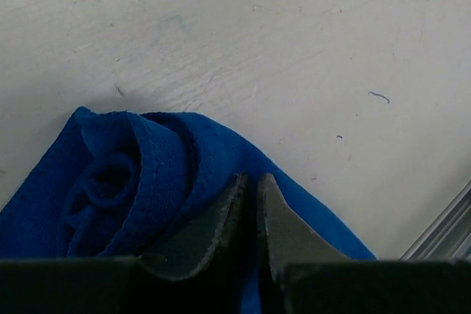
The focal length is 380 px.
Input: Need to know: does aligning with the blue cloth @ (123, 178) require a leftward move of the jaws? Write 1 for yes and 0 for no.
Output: 1
